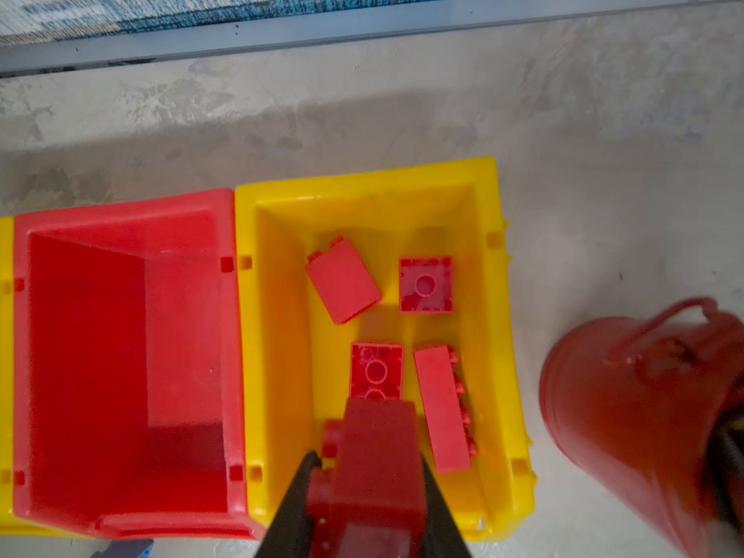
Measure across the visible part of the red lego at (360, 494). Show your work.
True size: about 2.4 cm
Edges: (307, 494), (425, 494)
Apparent size = 425 - 307 = 118 px
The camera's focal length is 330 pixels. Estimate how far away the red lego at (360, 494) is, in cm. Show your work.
Distance = focal length * true size / apparent size = 330 * 2.4 / 118 = 6.7 cm
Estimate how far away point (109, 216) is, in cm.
16.4
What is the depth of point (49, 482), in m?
0.169
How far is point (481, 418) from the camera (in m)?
0.168
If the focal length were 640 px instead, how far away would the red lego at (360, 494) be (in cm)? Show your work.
Distance = focal length * true size / apparent size = 640 * 2.4 / 118 = 13.0 cm
